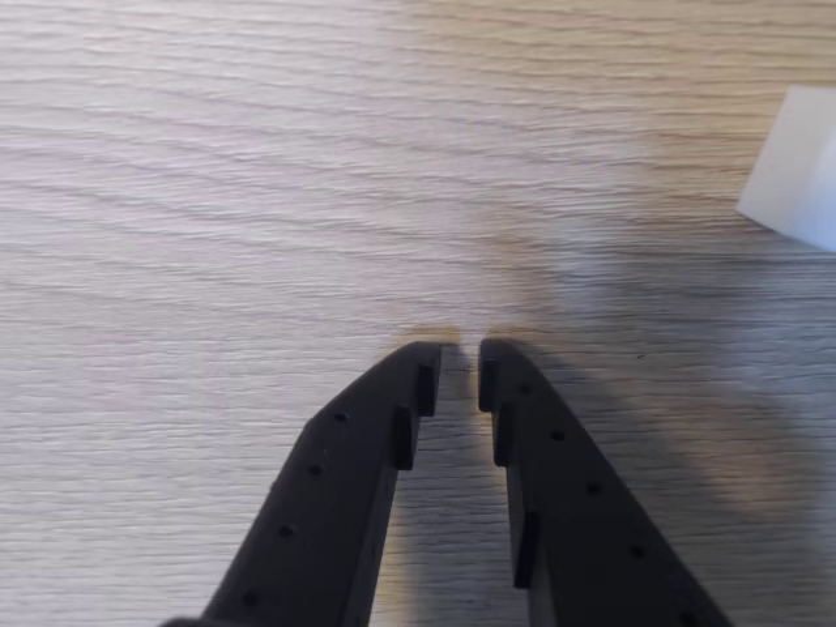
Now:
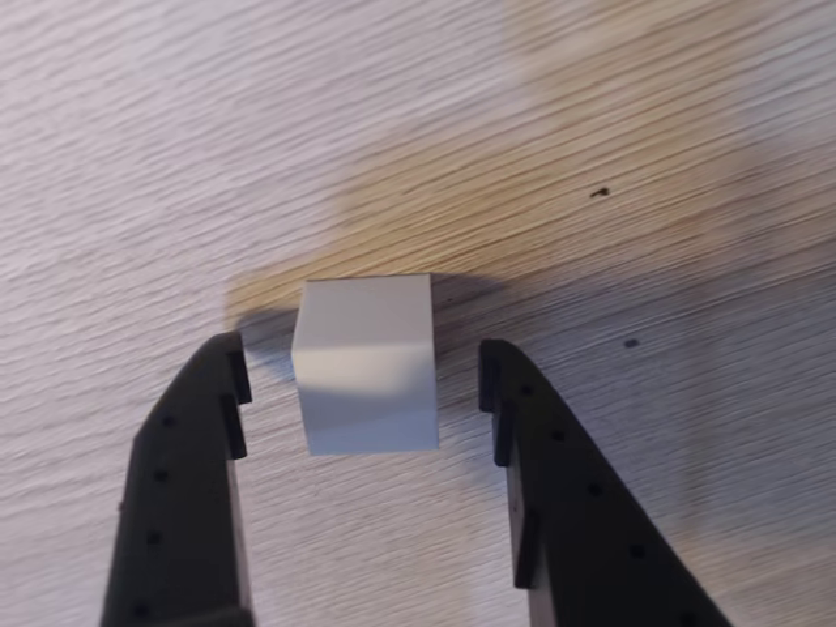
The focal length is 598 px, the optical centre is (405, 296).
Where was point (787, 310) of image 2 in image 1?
out of view
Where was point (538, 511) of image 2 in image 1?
on the gripper
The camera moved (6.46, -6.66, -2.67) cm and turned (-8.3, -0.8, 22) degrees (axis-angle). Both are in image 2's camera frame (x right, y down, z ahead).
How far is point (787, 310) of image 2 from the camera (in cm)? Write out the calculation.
Same point in image 1: out of view, so can't triangulate
Depth by eye ≈ 13.5 cm
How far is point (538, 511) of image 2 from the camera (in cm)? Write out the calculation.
Same point in image 1: it moves with the camera, so can't triangulate
Depth by eye ≈ 7.6 cm
